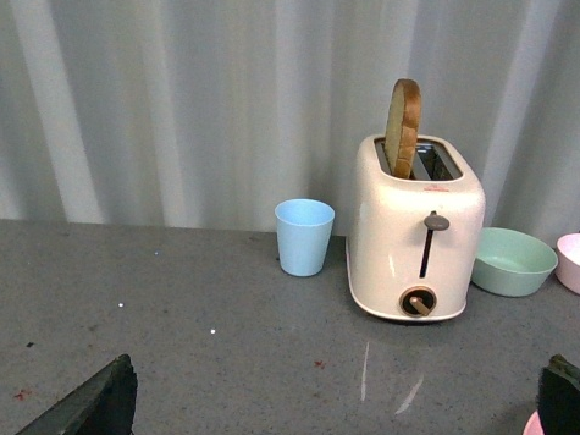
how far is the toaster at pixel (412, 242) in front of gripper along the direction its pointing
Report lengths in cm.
Still 38 centimetres.
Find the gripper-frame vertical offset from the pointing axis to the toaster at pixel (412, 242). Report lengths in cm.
Go 16 centimetres down.
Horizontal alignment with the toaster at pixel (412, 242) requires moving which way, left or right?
Right, that's it.
